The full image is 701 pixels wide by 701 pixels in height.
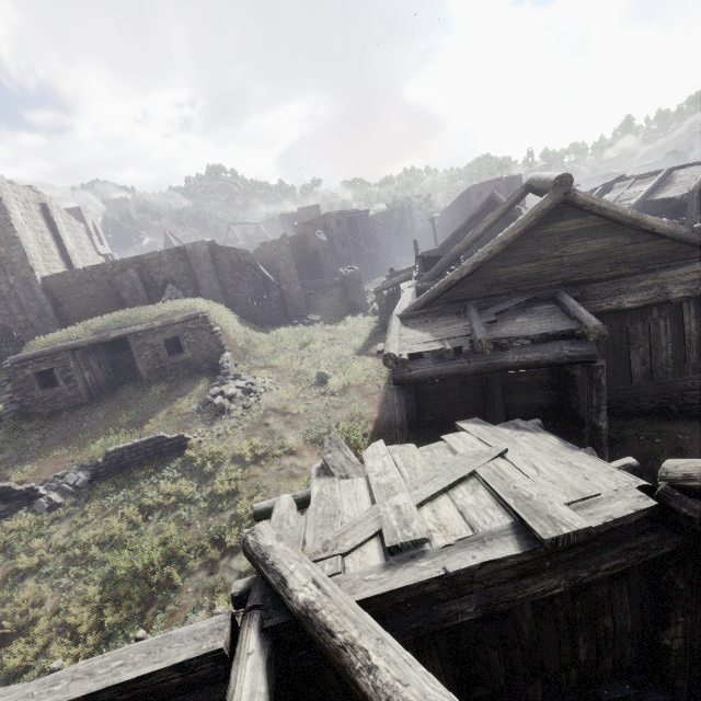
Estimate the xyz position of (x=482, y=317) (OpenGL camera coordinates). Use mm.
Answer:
(3457, 875, -9180)

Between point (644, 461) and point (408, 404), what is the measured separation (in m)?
6.08

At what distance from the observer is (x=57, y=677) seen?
366 cm

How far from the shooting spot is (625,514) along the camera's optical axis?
144 inches

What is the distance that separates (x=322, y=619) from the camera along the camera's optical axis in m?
3.04

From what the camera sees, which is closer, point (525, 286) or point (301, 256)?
point (525, 286)

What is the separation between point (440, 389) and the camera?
10.8 meters

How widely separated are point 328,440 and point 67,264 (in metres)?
28.7

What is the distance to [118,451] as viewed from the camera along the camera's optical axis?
11703mm

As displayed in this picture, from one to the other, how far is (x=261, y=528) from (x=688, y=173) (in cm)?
2999

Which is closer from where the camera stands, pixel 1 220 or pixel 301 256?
pixel 1 220

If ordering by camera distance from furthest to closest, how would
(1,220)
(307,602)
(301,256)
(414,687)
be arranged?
(301,256) > (1,220) > (307,602) > (414,687)

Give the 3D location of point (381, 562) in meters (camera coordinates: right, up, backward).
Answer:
(0.34, -2.33, -3.85)

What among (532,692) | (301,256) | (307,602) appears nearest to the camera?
(307,602)

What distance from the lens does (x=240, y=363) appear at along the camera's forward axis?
17.8m

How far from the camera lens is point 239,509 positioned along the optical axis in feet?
30.8

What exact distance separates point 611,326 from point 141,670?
11430 mm

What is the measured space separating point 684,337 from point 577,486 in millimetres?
7794

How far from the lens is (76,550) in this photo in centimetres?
914

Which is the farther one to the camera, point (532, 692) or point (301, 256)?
point (301, 256)

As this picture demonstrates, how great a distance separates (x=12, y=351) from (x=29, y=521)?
20.9 metres

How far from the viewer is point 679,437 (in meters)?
8.82

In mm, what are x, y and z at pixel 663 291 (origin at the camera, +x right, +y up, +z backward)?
(7800, 1462, -8742)
